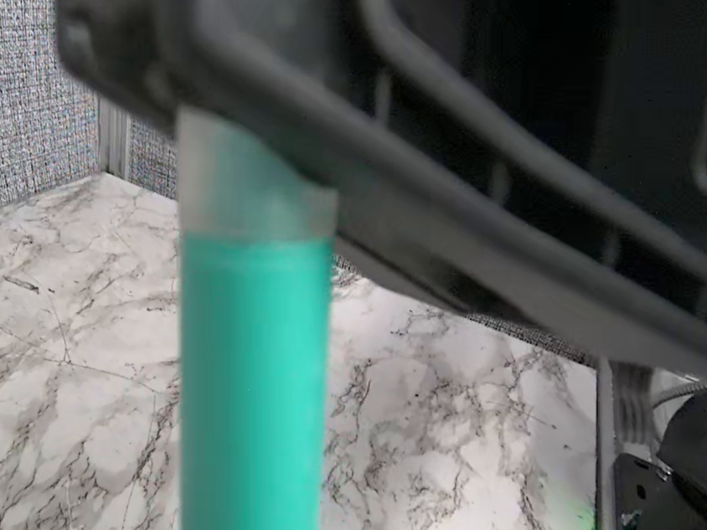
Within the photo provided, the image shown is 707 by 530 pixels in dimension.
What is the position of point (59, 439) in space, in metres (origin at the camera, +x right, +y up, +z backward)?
(-0.217, -0.121, -0.374)

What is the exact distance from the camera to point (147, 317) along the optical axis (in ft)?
1.722

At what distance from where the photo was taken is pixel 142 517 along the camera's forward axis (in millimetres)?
346

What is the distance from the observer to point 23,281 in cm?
51.6

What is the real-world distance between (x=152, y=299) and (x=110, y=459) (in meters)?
0.205

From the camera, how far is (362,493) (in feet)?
1.387

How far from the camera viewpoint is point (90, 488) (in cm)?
35.0

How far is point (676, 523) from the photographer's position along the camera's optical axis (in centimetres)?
42.4

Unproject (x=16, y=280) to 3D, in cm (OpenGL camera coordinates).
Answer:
(-34.2, -1.5, -51.2)

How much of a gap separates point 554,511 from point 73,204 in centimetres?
60.9

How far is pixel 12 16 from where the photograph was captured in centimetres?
63.4

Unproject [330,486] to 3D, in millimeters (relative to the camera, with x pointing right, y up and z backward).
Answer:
(-20, -156, -419)

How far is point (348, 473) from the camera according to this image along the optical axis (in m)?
0.435

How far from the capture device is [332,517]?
396 millimetres
